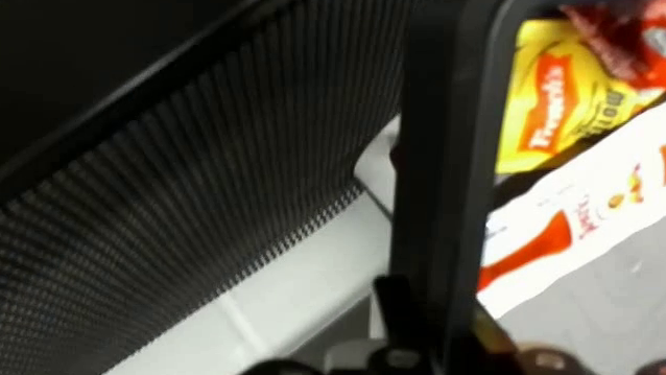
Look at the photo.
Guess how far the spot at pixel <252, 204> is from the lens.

39.4 centimeters

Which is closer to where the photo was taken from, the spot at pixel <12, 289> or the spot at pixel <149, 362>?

The spot at pixel <12, 289>

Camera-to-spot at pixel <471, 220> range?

13.7 centimeters

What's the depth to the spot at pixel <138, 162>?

26.0 centimeters

